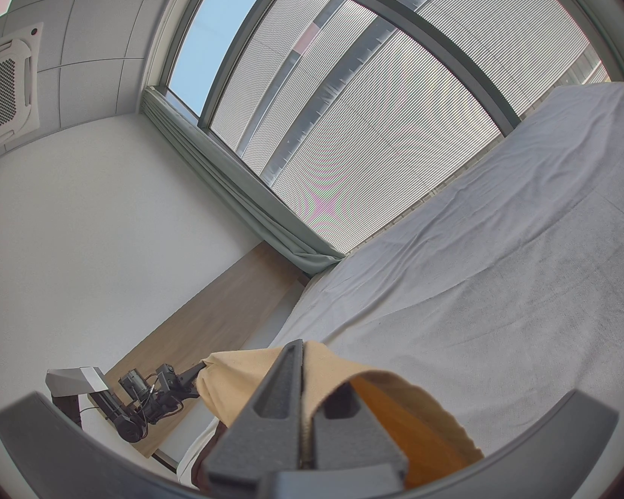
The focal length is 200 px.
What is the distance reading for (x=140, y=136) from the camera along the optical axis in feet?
4.164

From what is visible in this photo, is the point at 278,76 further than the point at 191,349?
Yes

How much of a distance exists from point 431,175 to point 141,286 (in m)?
1.708

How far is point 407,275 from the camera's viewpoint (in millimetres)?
569

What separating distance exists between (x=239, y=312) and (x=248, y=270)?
29.7 cm

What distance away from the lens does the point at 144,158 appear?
1206 mm

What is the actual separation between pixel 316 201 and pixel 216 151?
84.3cm

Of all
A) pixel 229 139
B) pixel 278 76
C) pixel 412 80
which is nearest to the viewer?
pixel 412 80

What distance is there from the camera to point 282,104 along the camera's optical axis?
1.074 metres

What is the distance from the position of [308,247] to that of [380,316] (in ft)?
2.909

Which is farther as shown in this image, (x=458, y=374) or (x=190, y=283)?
(x=190, y=283)

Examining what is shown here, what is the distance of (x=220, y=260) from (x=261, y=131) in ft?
3.116

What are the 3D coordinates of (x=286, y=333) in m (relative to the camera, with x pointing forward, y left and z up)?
(0.963, 0.130, -0.433)

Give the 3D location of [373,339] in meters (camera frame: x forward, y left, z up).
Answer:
(0.469, -0.158, -0.230)

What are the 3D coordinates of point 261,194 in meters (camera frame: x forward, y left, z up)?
(1.289, 0.345, 0.380)

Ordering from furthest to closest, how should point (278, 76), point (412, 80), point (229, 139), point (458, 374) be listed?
point (229, 139) → point (278, 76) → point (412, 80) → point (458, 374)

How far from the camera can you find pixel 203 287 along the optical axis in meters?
1.061

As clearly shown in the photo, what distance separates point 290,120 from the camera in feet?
3.642

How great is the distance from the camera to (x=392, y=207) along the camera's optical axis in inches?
43.76

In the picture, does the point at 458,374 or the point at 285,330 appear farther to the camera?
the point at 285,330

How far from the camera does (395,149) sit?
0.958m

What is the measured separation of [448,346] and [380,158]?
1.012m

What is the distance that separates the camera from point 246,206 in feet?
4.419
